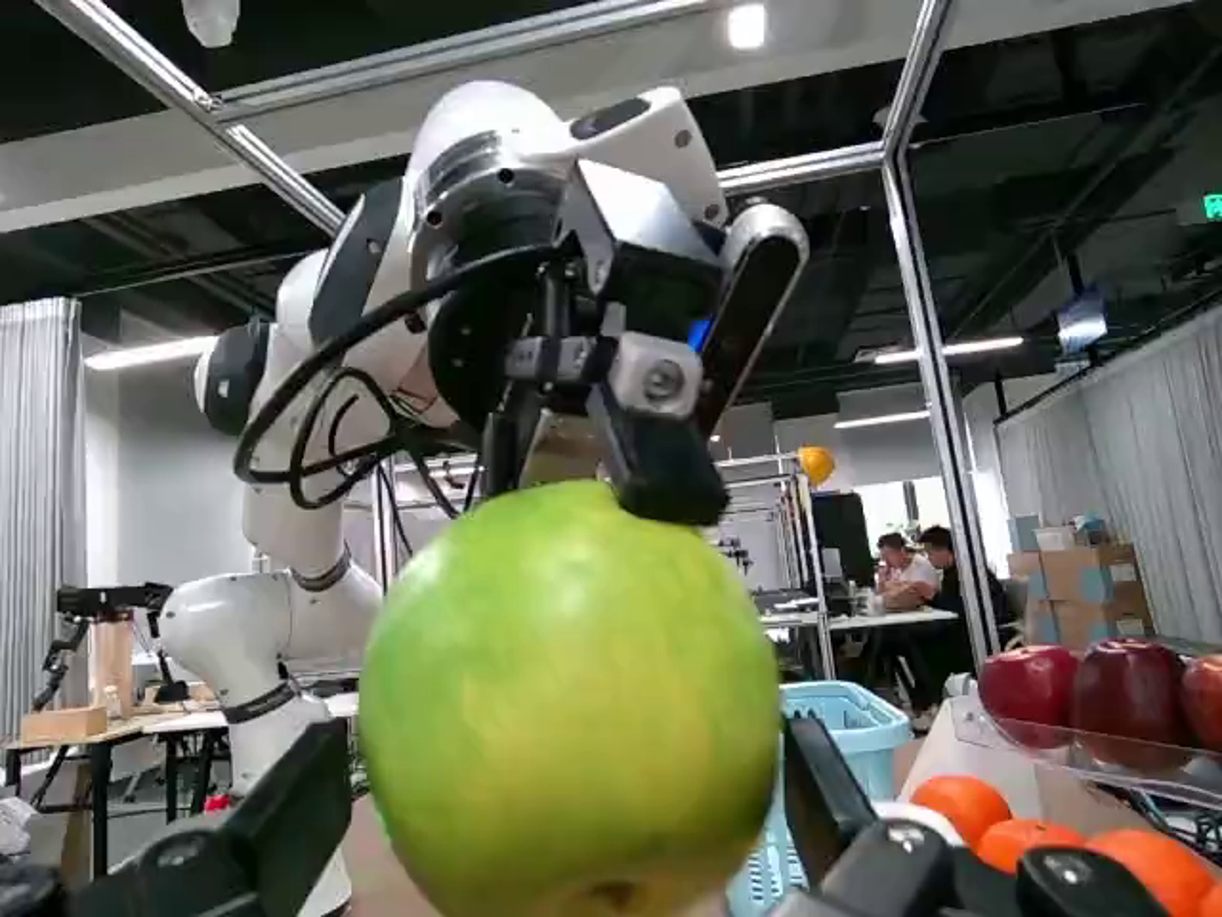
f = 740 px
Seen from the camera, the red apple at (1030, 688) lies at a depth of 21.4 inches.
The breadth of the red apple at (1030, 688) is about 2.7 inches.
